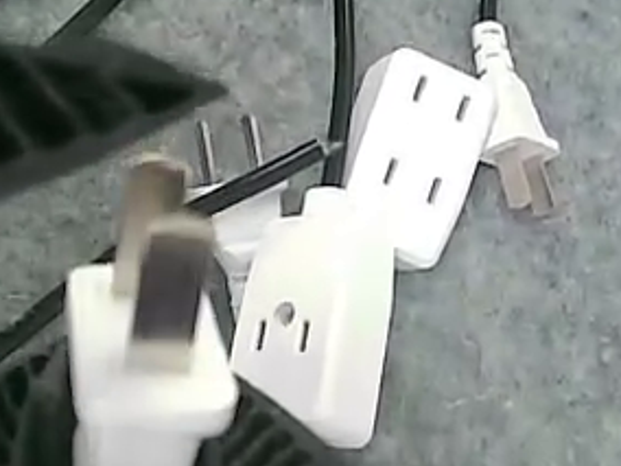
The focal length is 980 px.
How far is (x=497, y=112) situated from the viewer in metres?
0.258

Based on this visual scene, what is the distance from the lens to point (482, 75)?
0.874ft

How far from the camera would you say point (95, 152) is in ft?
0.257

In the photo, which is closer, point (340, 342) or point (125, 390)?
point (125, 390)

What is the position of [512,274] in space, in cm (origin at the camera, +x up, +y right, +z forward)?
(-1.1, 5.2, 26.3)

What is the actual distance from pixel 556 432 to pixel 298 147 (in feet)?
0.319

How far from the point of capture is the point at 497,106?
258 millimetres

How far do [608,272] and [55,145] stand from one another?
0.221 m

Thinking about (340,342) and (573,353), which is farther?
(573,353)

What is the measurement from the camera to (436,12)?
27.0 cm

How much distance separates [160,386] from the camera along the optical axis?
0.101 metres

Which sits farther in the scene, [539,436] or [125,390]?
[539,436]

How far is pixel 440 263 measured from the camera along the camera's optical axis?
257 mm

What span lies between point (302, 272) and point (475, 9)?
0.097 metres

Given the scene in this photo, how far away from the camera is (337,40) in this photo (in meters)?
0.254

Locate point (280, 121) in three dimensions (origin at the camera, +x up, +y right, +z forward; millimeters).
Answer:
(28, -7, 250)

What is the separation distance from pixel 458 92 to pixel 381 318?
6.2 cm

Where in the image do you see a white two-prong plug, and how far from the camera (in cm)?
(145, 320), 9.7 cm

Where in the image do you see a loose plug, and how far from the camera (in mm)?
(519,145), 259 mm
